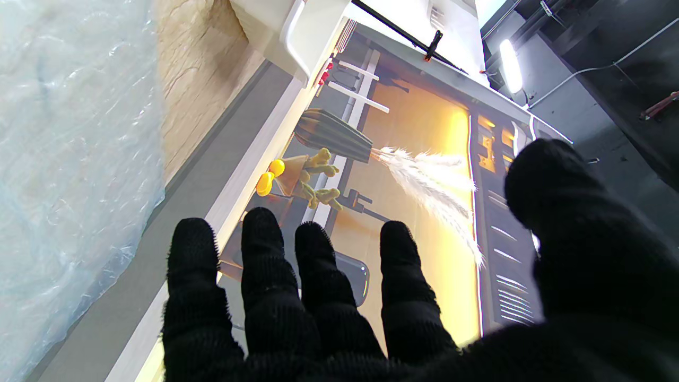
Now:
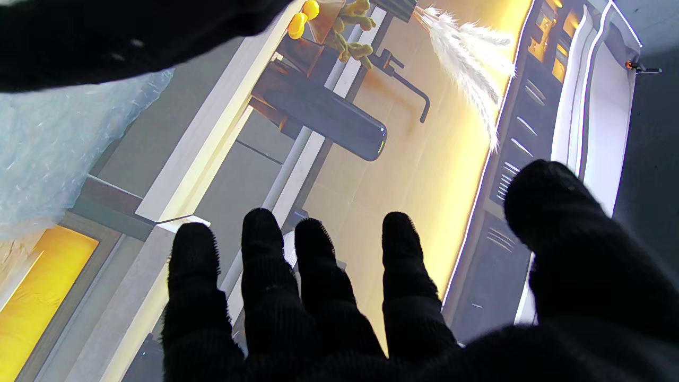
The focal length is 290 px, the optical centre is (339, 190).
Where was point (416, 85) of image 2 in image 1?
[387, 216]
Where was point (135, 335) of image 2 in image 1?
out of view
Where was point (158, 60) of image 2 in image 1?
moved
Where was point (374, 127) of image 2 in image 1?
[354, 268]
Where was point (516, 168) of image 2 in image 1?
[510, 280]
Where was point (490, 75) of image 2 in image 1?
[454, 193]
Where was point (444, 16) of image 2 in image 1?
[399, 151]
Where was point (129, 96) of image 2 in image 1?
[81, 290]
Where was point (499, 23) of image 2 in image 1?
[447, 148]
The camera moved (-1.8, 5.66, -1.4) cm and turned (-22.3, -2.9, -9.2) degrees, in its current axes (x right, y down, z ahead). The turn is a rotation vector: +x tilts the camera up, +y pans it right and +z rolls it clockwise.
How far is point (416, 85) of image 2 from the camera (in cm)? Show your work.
In image 1: (387, 216)
Lens distortion: small
With the camera's turn undone = (387, 216) rotated by (22.3, 2.9, 9.2) degrees = (409, 110)
Shift in y = 110 − 85 = 25 px
Pixels from centre = 110 − 190 = -80 px
Depth = (focal length × move down − pixels from centre × move ahead) ÷ shift = (290 × 5.66 − (-80) × (-1.4)) ÷ 25 = (1641.4 − 112) ÷ 25 = 1529.4 ÷ 25 = 61.2 cm
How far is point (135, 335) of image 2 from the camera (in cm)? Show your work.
In image 1: out of view, so can't triangulate
Depth ≈ 39.9 cm
